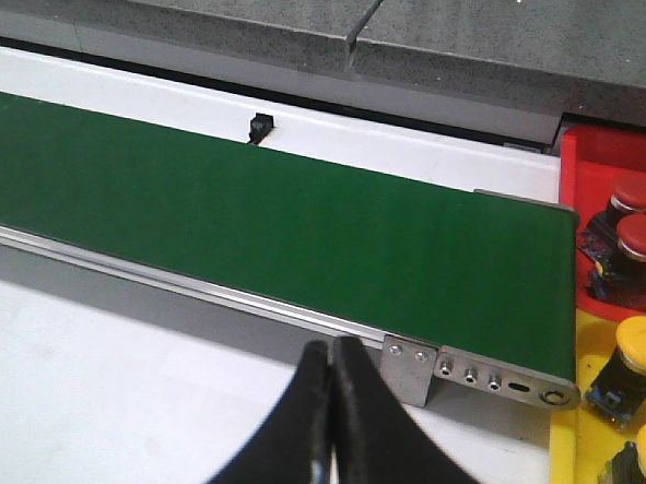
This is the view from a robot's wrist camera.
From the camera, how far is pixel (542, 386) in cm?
30.6 cm from the camera.
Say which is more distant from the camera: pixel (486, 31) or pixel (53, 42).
Probably pixel (53, 42).
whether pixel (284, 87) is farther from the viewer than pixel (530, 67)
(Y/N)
Y
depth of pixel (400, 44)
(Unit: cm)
The camera is 53.6 cm from pixel (400, 44).
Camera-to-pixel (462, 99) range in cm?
About 56.1 cm.
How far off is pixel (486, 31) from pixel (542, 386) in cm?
Around 39.6 cm, point to point.
